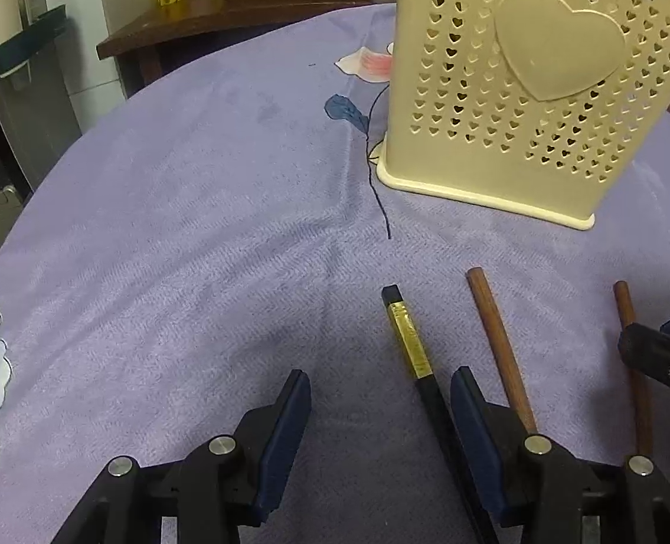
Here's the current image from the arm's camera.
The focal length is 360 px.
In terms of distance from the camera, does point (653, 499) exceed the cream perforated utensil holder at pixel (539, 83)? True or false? False
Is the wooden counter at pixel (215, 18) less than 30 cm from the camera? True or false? False
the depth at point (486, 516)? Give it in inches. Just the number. 3.7
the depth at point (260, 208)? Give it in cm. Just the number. 17.7
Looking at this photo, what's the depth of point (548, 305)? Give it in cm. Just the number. 14.3
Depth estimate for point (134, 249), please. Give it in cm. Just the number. 16.4
